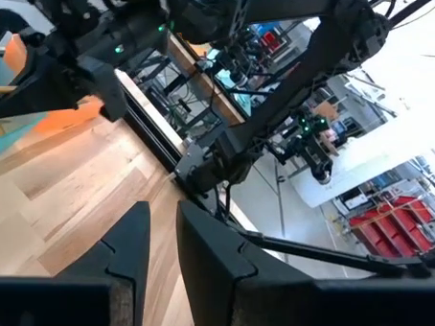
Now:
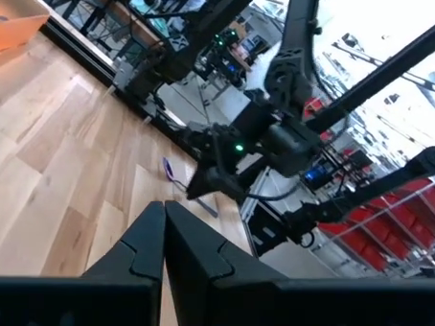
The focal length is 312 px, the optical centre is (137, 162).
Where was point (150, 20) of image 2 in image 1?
[234, 95]
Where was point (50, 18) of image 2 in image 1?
[124, 94]
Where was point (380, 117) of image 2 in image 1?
out of view
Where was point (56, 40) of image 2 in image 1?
[125, 117]
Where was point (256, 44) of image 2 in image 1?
[347, 126]
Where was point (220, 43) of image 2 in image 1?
[306, 129]
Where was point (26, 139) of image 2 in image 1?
[57, 236]
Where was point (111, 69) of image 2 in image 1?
[177, 152]
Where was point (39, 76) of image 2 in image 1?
[97, 157]
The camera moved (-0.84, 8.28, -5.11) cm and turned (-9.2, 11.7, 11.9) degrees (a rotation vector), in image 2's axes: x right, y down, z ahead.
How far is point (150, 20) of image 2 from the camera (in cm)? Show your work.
Match in image 1: (234, 95)
Lens distortion: small
Corrected for the turn = (234, 95) rotated by (9.2, -11.7, -11.9) degrees = (150, 31)
Disparity in y = 31 − 20 = 11 px
Pixels from centre = 31 − 162 = -131 px
Depth = (focal length × move down − pixels from centre × move ahead) / disparity = (312 × 8.28 − (-131) × (-5.11)) / 11 = (2583.36 − 669.41) / 11 = 1913.95 / 11 = 174.0 cm
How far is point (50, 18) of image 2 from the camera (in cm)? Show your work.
Match in image 1: (124, 94)
Lens distortion: small
Corrected for the turn = (124, 94) rotated by (9.2, -11.7, -11.9) degrees = (36, 47)
Disparity in y = 47 − 18 = 29 px
Pixels from centre = 47 − 162 = -115 px
Depth = (focal length × move down − pixels from centre × move ahead) / disparity = (312 × 8.28 − (-115) × (-5.11)) / 29 = (2583.36 − 587.65) / 29 = 1995.71 / 29 = 68.8 cm
